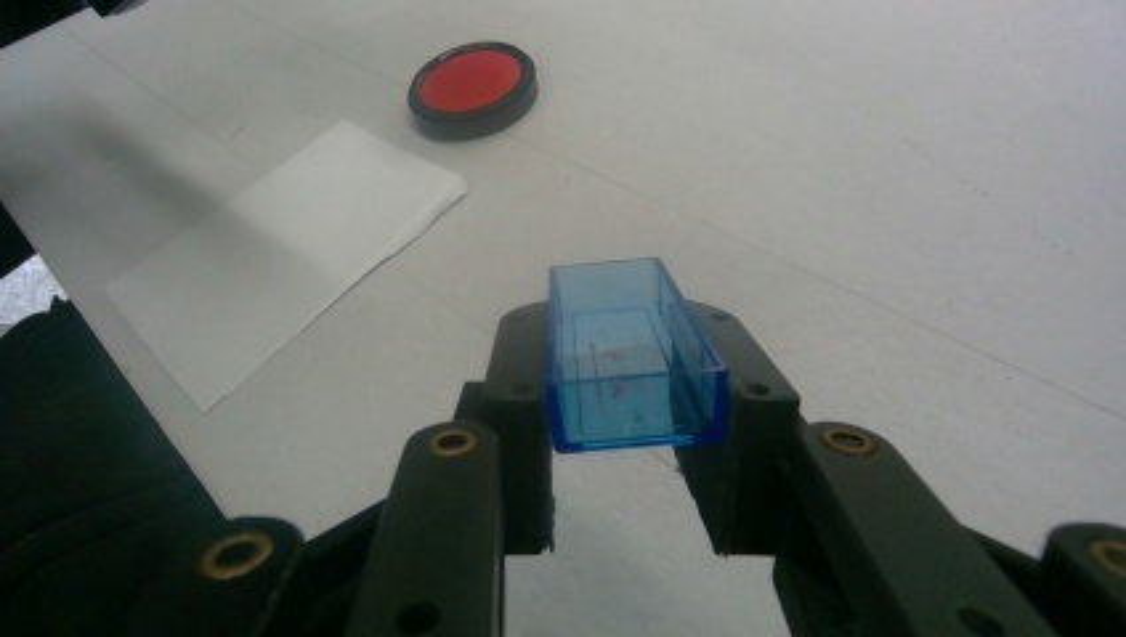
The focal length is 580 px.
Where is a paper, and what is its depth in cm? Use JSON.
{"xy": [221, 298], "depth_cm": 25.7}
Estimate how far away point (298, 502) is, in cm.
19.5
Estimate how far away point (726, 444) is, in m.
0.076
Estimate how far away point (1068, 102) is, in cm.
23.9
